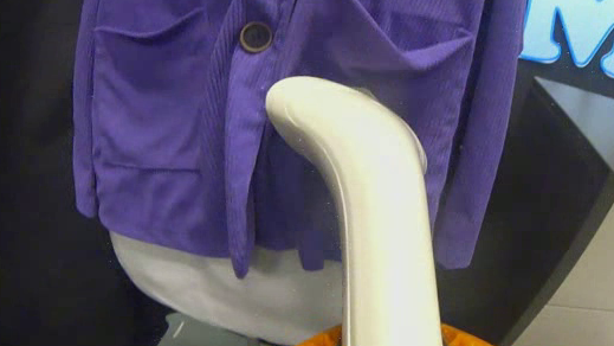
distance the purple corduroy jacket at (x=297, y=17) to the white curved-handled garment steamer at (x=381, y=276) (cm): 18.4
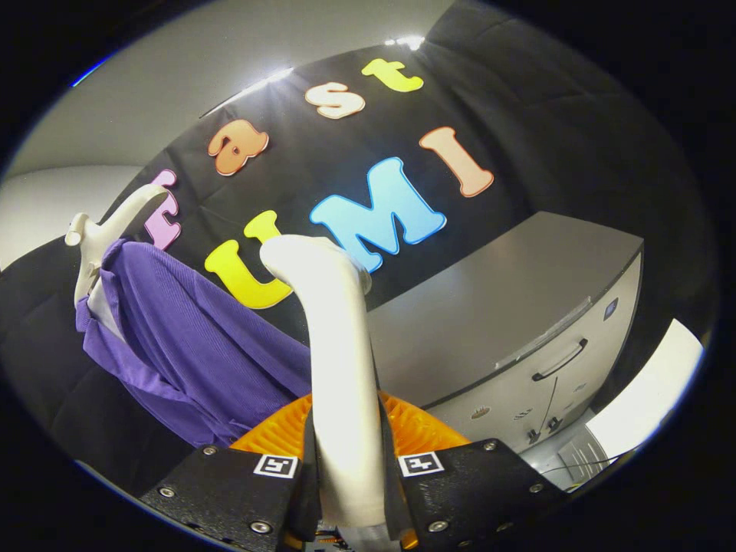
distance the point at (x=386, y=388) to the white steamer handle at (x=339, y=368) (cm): 25.9
